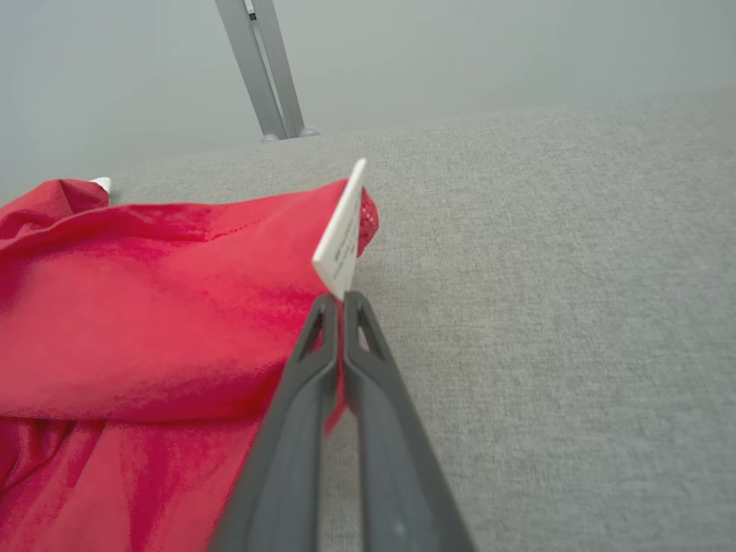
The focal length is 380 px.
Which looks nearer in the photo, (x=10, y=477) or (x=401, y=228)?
(x=10, y=477)

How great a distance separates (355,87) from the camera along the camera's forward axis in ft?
1.914

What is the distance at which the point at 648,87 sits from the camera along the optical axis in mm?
570

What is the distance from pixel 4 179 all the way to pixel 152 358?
94.4cm

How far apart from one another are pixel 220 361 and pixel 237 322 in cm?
1.7

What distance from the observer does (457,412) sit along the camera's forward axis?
0.150 m

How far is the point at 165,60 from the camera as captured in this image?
21.80 inches

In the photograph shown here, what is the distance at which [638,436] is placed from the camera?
0.140m

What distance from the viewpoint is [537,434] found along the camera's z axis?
14.3 centimetres

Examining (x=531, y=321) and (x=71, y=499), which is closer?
(x=71, y=499)

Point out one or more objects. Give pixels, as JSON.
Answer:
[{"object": "white label", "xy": [340, 233]}]

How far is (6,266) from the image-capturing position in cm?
13.9

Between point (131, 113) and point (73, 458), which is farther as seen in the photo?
point (131, 113)

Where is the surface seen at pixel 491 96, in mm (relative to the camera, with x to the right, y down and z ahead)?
(186, -269, 589)

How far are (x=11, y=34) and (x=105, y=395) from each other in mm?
746

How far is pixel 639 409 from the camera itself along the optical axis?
14.5 centimetres

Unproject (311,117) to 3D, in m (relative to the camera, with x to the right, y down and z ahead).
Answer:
(-0.093, -0.262, 0.620)

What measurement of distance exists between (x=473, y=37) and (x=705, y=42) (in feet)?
1.006
